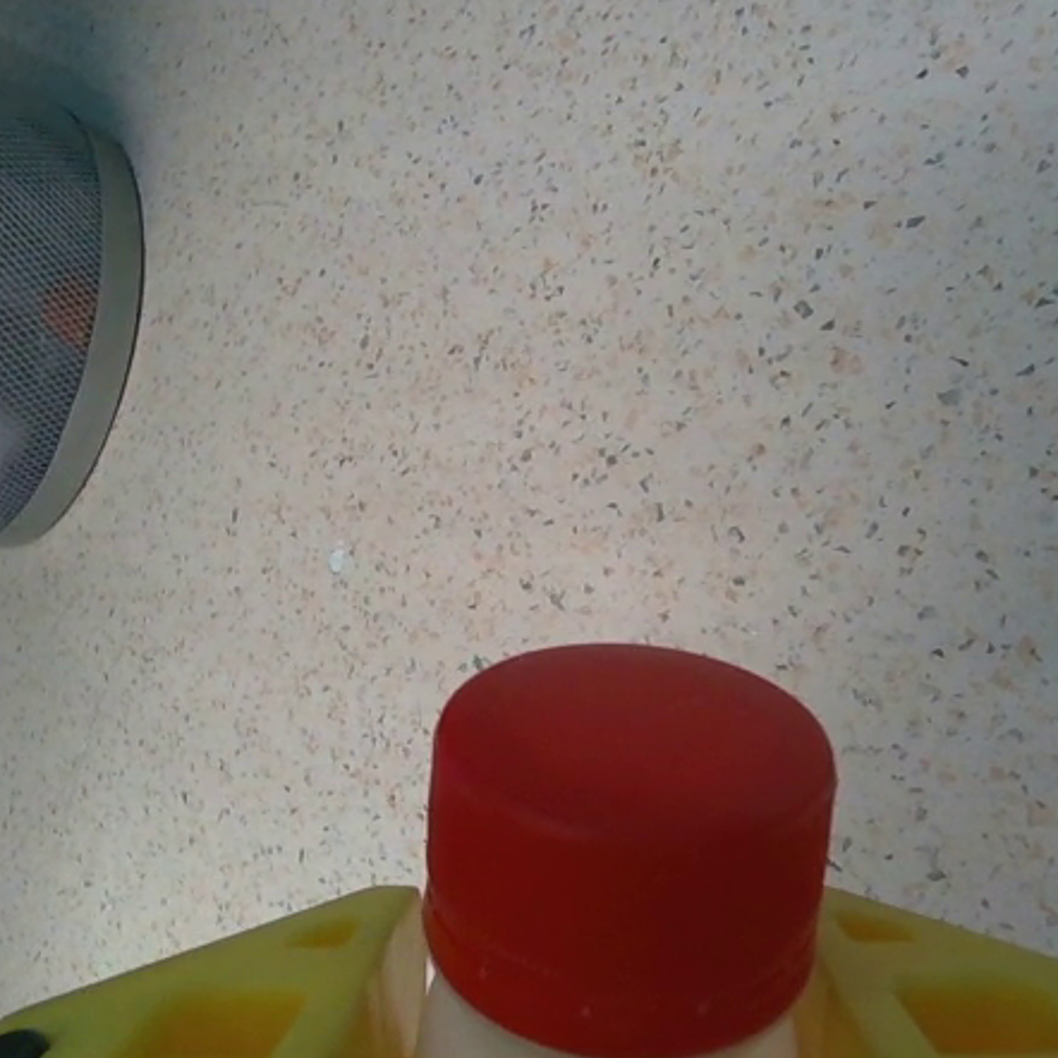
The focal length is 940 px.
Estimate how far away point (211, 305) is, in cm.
36.6
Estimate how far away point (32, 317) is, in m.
0.370
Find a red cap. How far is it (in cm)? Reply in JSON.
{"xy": [633, 795], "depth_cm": 6.7}
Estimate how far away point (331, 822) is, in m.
0.290
